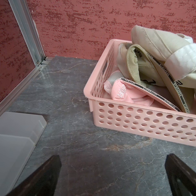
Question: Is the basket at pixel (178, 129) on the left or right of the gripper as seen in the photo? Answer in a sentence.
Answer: Relative to the end effector, the basket at pixel (178, 129) falls on the right.

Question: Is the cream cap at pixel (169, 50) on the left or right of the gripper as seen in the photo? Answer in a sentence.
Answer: Relative to the end effector, the cream cap at pixel (169, 50) falls on the right.

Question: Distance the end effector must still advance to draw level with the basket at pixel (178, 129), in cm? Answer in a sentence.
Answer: The approach depth from the fingertips to the basket at pixel (178, 129) is about 7.7 centimeters.

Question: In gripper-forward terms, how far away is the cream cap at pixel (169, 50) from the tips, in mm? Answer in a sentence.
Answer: The gripper's remaining advance to be level with the cream cap at pixel (169, 50) is 97 millimeters.

